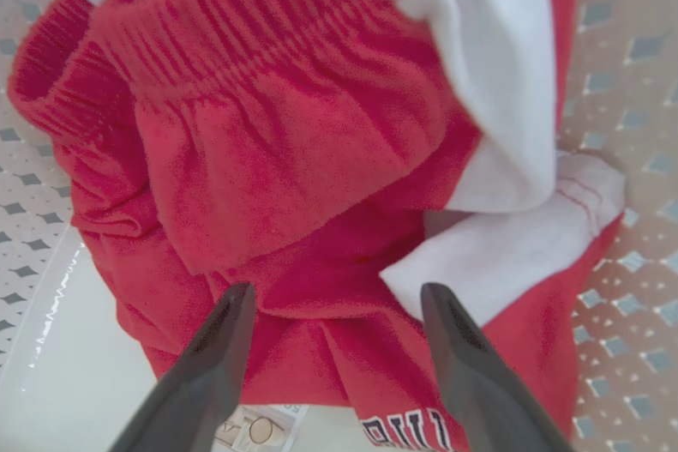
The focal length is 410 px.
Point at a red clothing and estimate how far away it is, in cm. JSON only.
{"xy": [280, 153], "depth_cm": 8.1}
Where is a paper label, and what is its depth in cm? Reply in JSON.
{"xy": [249, 449], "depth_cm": 18.5}
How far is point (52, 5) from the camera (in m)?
0.122
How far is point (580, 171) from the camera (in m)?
0.115
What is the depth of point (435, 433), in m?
0.124
